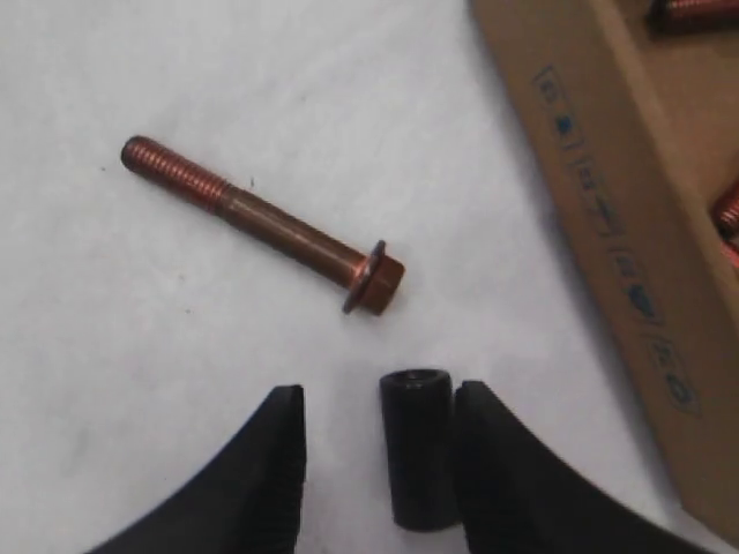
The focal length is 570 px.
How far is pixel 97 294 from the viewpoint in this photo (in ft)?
0.474

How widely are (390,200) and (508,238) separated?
35mm

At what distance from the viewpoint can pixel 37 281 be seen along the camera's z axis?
0.470ft

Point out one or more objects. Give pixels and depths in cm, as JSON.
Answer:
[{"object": "black sleeve", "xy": [417, 444], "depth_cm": 13.5}, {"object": "cardboard box", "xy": [611, 197], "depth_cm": 12.5}, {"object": "copper bolt", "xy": [265, 223], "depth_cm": 14.0}]

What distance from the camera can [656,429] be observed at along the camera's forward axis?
0.499 feet

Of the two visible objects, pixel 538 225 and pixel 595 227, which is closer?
pixel 595 227

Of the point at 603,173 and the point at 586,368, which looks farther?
the point at 586,368

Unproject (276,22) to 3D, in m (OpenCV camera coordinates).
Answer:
(-0.027, -0.062, 0.154)

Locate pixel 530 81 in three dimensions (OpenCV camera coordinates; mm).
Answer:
(38, -42, 140)

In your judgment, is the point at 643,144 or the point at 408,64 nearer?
the point at 643,144

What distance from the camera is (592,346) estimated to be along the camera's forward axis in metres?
0.160

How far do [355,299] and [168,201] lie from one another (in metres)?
0.056

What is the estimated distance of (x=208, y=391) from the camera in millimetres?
146

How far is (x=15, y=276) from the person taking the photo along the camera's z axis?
0.143 metres

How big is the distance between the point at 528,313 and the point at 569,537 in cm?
9.4

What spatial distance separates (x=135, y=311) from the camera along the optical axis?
145 millimetres

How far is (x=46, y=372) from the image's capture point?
0.142m

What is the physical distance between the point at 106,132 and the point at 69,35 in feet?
0.088
